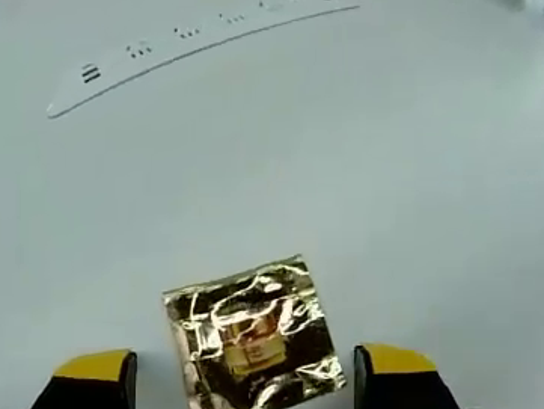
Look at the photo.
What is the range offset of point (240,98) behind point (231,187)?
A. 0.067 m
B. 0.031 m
B.
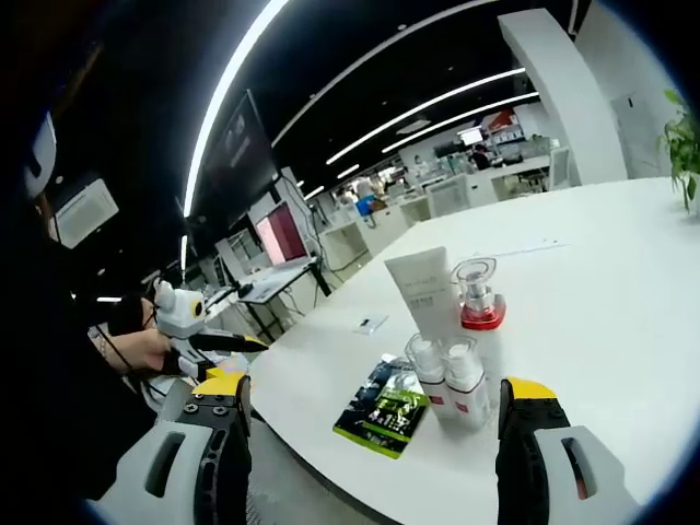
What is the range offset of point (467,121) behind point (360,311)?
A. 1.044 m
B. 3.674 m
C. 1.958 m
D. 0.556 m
B.
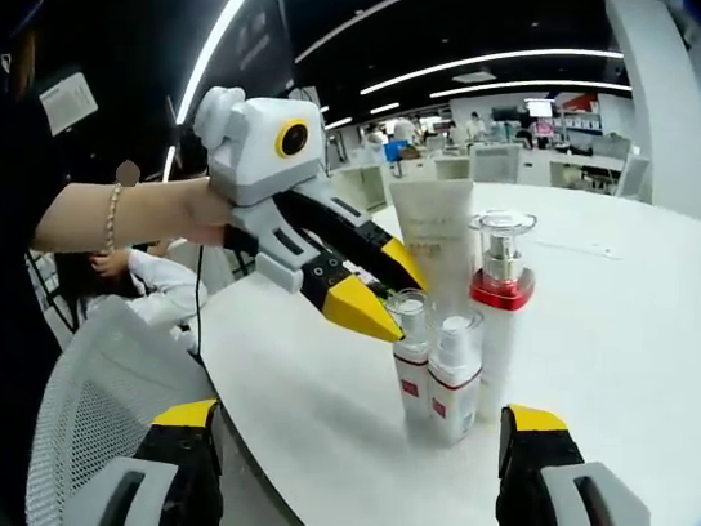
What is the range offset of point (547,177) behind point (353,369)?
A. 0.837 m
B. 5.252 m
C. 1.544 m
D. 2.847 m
C.
